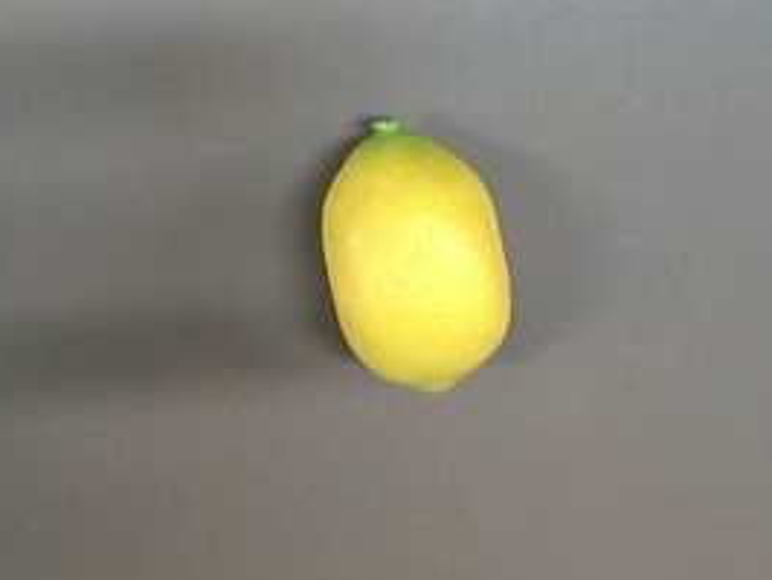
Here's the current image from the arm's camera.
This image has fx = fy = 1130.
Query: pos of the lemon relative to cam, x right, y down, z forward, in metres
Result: [0.005, -0.020, 0.354]
